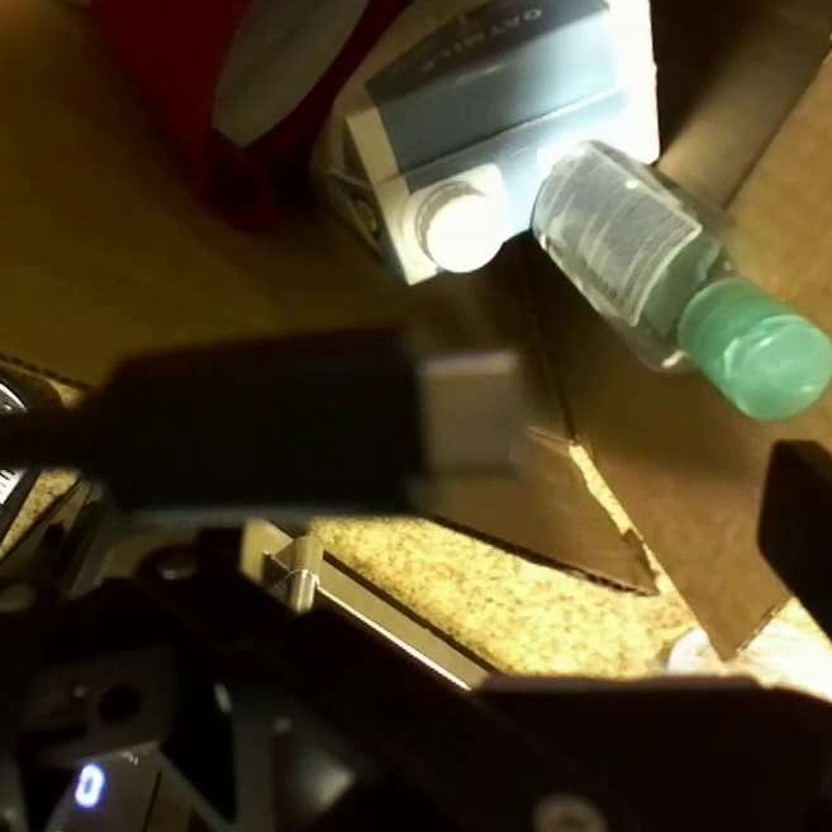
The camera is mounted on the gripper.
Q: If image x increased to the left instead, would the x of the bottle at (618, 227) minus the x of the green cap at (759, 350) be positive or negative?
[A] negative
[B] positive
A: [B]
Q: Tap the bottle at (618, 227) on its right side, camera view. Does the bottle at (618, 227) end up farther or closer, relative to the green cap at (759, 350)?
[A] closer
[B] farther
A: [B]
